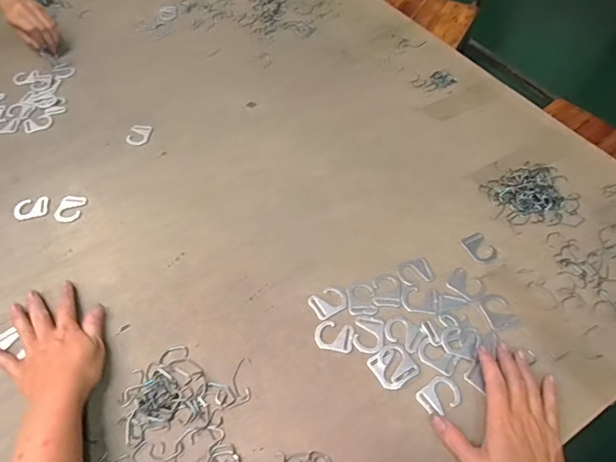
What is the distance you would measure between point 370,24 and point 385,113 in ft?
0.922

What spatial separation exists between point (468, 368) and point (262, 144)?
1.406 ft

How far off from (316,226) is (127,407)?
0.311 metres

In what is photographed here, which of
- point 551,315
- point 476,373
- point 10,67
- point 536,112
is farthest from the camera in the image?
point 10,67

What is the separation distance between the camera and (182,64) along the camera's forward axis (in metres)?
0.809

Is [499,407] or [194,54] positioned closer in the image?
[499,407]

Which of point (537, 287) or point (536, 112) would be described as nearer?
point (537, 287)

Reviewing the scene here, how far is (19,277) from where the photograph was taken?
1.742 feet

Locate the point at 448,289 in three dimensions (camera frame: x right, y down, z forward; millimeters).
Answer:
(175, 74, 526)

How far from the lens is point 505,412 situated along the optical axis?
416 mm

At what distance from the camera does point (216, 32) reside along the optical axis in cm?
86.8

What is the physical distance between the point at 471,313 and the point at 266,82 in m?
0.534

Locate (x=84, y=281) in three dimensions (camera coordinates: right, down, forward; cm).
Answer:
(-28.8, 6.5, 53.6)

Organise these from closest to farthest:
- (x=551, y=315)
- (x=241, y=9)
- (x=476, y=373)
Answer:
(x=476, y=373) < (x=551, y=315) < (x=241, y=9)

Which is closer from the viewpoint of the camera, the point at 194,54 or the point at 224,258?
the point at 224,258

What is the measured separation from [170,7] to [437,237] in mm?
769

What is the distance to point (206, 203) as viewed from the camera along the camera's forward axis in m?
0.604

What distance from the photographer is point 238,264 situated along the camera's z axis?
1.790ft

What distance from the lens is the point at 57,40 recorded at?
0.798 metres

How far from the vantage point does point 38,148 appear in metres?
0.673

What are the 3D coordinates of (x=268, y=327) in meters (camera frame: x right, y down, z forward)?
(-0.047, 0.114, 0.495)

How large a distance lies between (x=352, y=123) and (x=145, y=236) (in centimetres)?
36.2

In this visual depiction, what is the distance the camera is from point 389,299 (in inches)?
20.42
